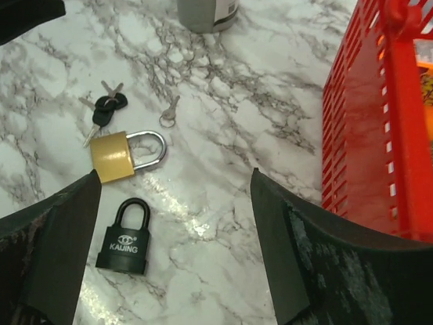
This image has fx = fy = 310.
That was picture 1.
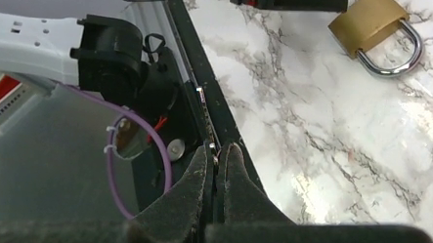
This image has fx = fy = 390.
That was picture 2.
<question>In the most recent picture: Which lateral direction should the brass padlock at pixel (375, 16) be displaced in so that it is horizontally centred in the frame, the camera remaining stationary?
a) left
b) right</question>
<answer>a)</answer>
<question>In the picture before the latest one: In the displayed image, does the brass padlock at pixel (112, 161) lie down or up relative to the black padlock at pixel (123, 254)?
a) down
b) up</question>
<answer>b)</answer>
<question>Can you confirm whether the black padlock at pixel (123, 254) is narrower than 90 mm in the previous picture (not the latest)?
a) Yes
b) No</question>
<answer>a)</answer>
